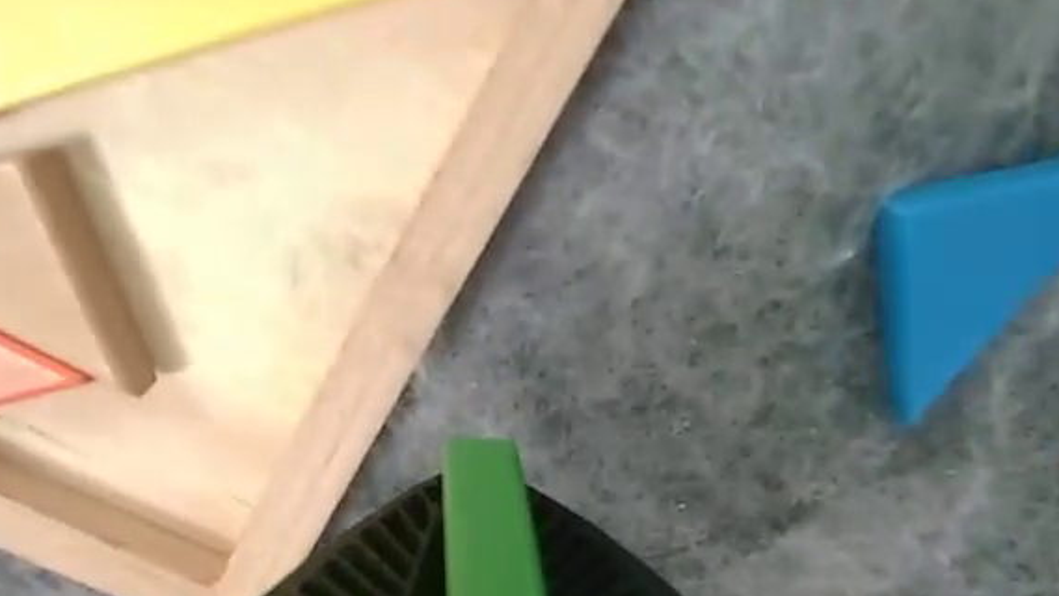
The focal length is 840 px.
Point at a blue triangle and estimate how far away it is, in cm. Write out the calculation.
Pixel: (965, 282)
Opposite edges: (908, 186), (1026, 299)
Span in the image = √((1026 - 908)² + (299 - 186)²) = 163 px
True span ≈ 2.3 cm
Distance from the camera = focal length · true span / span in the image = 840 · 2.3 / 163 = 11.9 cm
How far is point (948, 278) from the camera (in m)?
0.120
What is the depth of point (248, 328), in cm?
12.7
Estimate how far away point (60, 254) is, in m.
0.117
